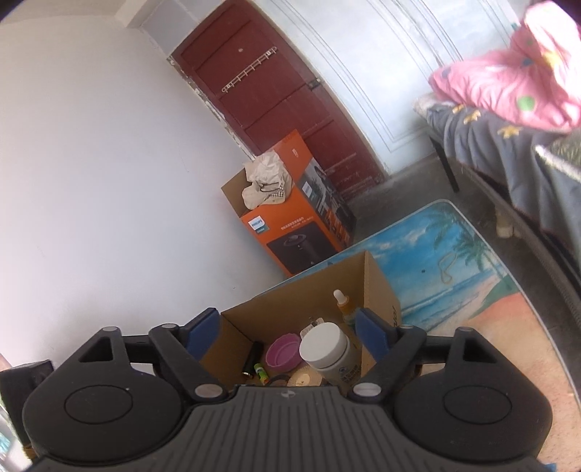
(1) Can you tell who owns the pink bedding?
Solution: No, I can't tell from the photo who owns it.
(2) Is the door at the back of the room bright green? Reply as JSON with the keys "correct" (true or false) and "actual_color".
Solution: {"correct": false, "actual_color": "reddish brown"}
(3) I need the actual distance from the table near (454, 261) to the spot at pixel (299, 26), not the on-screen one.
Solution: 6.2 ft
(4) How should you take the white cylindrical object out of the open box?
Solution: Grip it gently by its sides and lift it straight up, so as not to knock the items packed around it.
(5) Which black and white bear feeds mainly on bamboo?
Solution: The giant panda
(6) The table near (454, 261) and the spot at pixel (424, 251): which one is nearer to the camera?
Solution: the table near (454, 261)
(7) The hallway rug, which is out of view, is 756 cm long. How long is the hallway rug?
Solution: 756 cm
